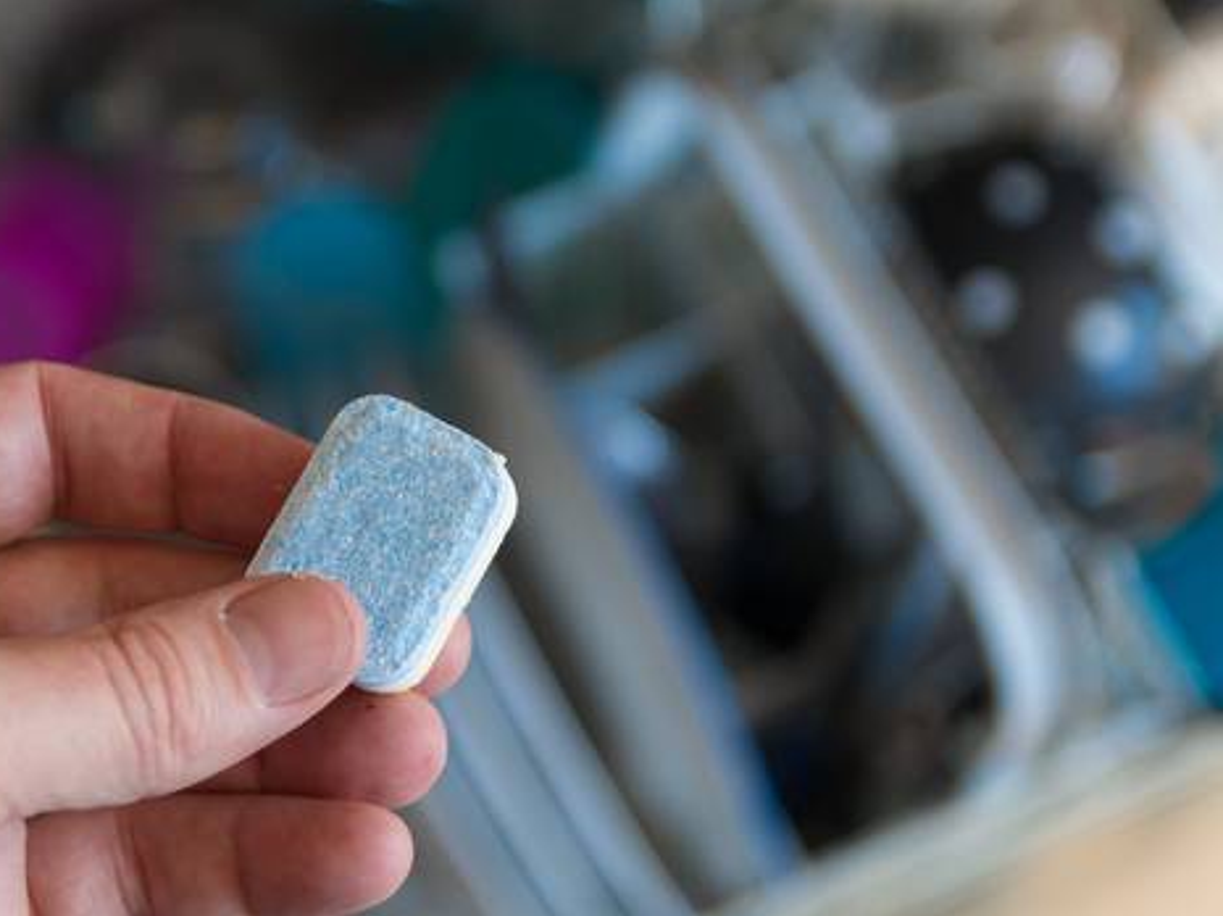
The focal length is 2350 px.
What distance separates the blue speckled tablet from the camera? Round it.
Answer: Looks like 33 cm.
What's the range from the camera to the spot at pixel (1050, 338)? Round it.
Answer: Somewhere near 48 cm.
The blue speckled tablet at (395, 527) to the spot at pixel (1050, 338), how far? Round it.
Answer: Around 20 cm, point to point.
